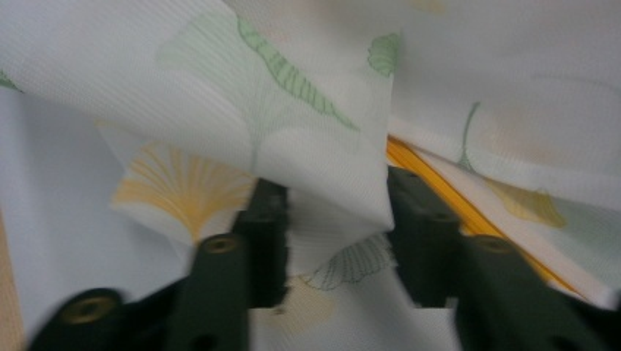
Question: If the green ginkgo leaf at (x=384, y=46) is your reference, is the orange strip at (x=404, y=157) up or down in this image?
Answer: down

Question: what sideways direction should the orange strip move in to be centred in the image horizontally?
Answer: left

